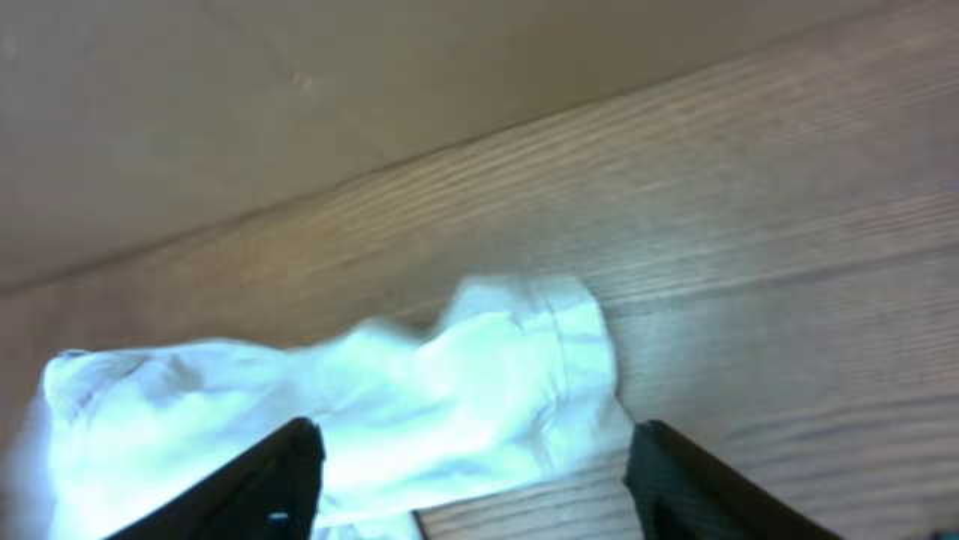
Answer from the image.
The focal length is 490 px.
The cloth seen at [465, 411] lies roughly 247 mm from the fingertips.
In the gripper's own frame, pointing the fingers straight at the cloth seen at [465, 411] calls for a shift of 8 mm to the left and 157 mm down.
